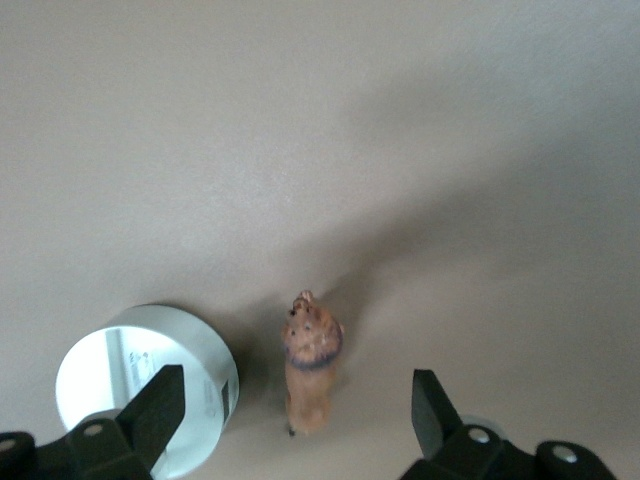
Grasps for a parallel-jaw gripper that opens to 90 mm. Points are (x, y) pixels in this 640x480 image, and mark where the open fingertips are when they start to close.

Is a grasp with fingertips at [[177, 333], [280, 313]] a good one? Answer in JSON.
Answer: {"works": false, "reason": "finger_hits_object"}

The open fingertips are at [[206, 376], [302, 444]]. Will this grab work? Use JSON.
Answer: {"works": false, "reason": "misses"}

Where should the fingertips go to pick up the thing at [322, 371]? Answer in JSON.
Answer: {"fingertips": [[270, 360], [353, 371]]}

